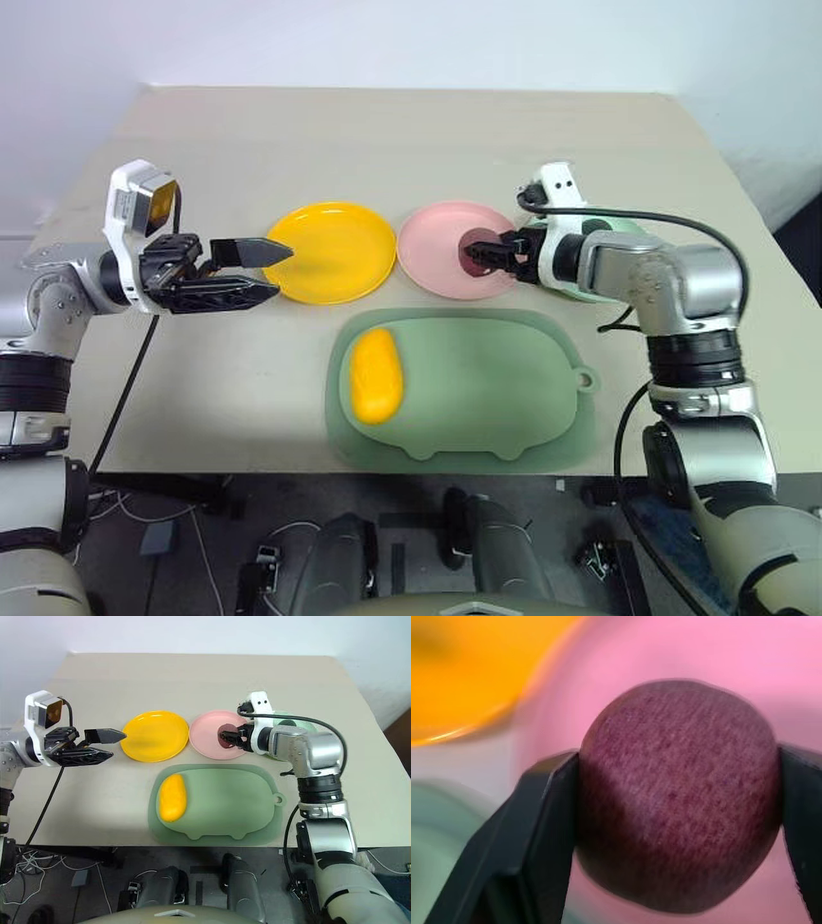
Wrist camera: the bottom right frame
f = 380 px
the round dark red-purple fruit at (678, 795) z-depth	8.2 centimeters.
